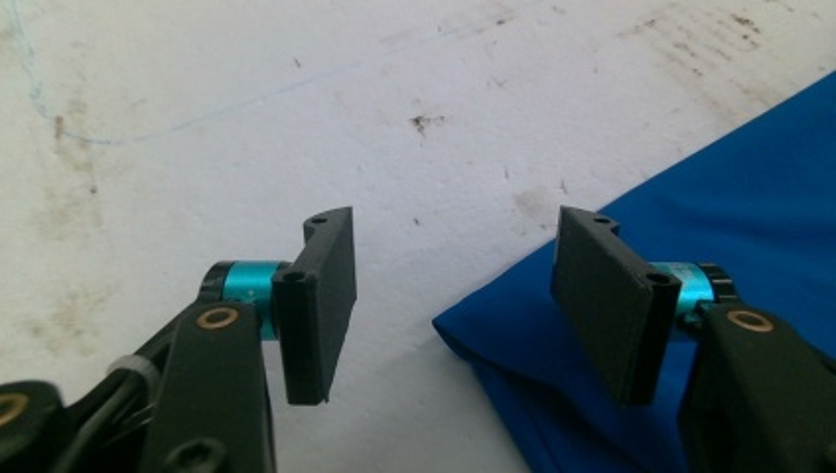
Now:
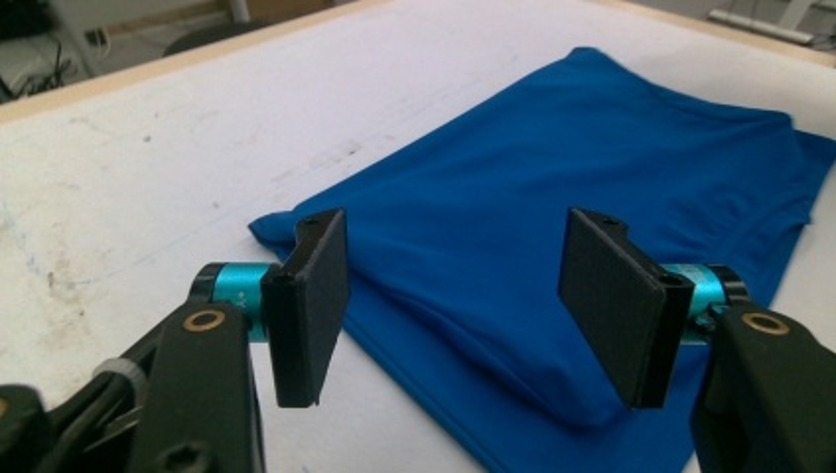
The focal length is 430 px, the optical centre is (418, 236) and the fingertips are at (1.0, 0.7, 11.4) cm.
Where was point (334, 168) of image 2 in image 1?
[472, 40]
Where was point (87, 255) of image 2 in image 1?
[112, 100]
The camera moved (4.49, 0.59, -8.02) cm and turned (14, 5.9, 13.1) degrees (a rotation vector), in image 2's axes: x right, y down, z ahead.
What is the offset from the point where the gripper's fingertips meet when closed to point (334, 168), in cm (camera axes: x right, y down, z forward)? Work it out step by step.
Same point in image 1: (472, 40)
Lens distortion: small
Corrected for the turn = (472, 40) rotated by (-14, -5.9, -13.1) degrees = (394, 154)
Shift in x = 394 - 334 = 60 px
Pixels from centre = 394 - 418 = -24 px
Depth = (focal length × move right - pixels from centre × move ahead) / shift = (430 × 4.49 - (-24) × (-8.02)) / 60 = (1930.7 - 192.48) / 60 = 1738.22 / 60 = 29.0 cm
Right of the camera = (x - centre x) × depth / focal length = (334 - 418) × 29.0 / 430 = -5.7 cm
Down from the camera = (y - centre y) × depth / focal length = (168 - 236) × 29.0 / 430 = -4.6 cm
Offset = (right, down, depth) - fingertips = (-5.7, -4.6, 29.0) - (1.0, 0.7, 11.4) = (-6.7, -5.3, 17.6) cm
Would closing now pinch that exact spot? no
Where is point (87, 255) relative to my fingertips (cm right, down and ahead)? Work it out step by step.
Same point in image 1: (112, 100)
Lens distortion: small
Corrected for the turn = (112, 100) rotated by (-14, -5.9, -13.1) degrees = (37, 283)
Shift in x = 37 - 87 = -50 px
Pixels from centre = 37 - 418 = -381 px
Depth = (focal length × move right - pixels from centre × move ahead) / shift = (430 × 4.49 - (-381) × (-8.02)) / (-50) = (1930.7 - 3055.62) / (-50) = -1124.92 / (-50) = 22.5 cm
Right of the camera ≈ -17.5 cm
Down from the camera ≈ 1.0 cm
Offset = (right, down, depth) - fingertips = (-17.5, 1.0, 22.5) - (1.0, 0.7, 11.4) = (-18.5, 0.3, 11.1) cm
Would closing now pinch that exact spot? no
